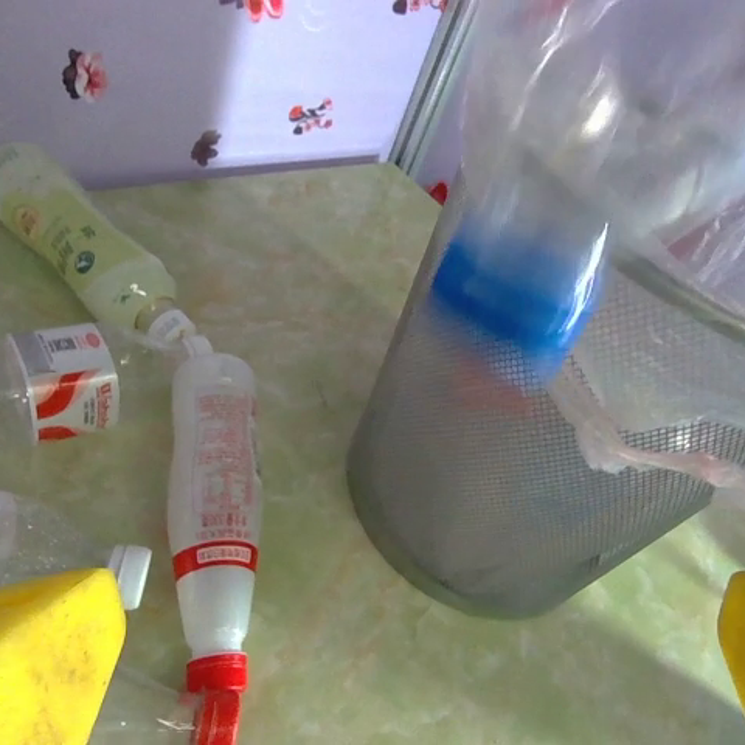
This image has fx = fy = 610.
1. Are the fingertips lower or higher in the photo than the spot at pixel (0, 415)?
In the photo, the fingertips appear lower than the spot at pixel (0, 415).
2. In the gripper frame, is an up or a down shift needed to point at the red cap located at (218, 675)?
Move the gripper down.
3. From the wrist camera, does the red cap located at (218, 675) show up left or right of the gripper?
Left, judging by the image.
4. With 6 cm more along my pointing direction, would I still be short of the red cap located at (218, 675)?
Yes
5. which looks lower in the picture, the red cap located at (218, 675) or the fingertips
In the picture, the red cap located at (218, 675) appears lower than the fingertips.
